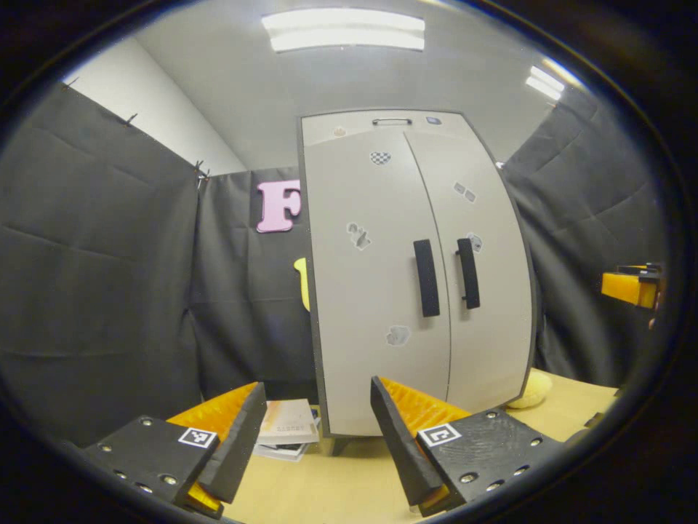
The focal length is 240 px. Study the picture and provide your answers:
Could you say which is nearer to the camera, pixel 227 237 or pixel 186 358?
pixel 186 358

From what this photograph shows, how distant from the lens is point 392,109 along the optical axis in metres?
0.591

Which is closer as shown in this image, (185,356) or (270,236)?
(185,356)

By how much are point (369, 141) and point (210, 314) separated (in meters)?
1.009

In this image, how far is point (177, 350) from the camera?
2.359ft

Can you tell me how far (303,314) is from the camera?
98.4 cm

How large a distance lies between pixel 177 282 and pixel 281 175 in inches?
34.48

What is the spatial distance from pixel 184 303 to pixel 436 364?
1026 millimetres

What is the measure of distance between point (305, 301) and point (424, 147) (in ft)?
2.629

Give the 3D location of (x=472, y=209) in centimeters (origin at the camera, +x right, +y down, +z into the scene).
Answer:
(29.4, -13.7, 48.2)

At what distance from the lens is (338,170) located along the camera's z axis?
0.537 meters

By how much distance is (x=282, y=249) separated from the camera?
1048 millimetres

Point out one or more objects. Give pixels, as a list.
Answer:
- grey cabinet (384, 291)
- wooden table (347, 480)

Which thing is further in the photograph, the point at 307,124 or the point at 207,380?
the point at 207,380

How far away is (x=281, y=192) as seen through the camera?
3.815 ft

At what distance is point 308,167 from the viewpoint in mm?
555

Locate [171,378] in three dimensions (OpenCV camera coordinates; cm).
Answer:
(-69.9, 54.9, 63.0)

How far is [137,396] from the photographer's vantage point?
0.421 meters
